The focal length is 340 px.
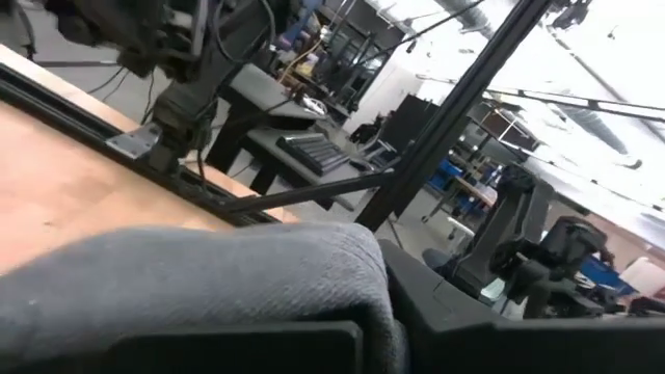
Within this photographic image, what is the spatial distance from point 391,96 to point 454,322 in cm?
487.9

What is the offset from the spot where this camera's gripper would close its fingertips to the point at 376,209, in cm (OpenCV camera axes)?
(6.5, 1.5, 50.3)

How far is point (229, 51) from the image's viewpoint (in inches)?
20.46

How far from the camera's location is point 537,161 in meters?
4.514

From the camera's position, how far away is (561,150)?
4367 millimetres

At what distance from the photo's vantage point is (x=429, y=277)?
0.249 ft

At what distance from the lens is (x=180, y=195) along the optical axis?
1.890 ft

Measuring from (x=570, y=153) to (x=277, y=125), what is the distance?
4.619 metres

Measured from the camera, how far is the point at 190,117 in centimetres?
52.3

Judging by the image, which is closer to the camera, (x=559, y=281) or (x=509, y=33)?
(x=559, y=281)

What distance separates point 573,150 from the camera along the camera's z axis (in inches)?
169.98

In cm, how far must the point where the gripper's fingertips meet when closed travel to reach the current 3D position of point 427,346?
5.2

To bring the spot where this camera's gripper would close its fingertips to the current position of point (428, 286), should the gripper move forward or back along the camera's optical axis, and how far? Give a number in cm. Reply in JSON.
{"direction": "back", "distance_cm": 3.8}

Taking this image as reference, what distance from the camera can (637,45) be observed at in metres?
3.305

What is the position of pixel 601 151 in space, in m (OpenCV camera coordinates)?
(3.362, -0.497, 4.207)

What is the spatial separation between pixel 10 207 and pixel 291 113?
796 mm

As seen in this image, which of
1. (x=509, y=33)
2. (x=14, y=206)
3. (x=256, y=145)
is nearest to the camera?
(x=14, y=206)

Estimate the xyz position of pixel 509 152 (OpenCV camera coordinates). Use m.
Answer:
(2.417, -0.530, 4.639)

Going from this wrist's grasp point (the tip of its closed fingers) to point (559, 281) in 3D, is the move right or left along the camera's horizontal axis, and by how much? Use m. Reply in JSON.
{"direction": "right", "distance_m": 0.281}

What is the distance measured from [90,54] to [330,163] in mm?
3305

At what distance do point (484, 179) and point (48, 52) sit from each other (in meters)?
5.027

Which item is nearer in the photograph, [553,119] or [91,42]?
[91,42]

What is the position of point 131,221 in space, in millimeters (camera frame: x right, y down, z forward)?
(-279, 43, 457)

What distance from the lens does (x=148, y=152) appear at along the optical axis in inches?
22.65

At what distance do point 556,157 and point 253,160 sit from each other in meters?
4.689

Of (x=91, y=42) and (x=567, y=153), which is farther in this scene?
(x=567, y=153)

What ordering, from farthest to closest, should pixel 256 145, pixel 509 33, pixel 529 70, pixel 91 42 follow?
pixel 529 70, pixel 256 145, pixel 509 33, pixel 91 42
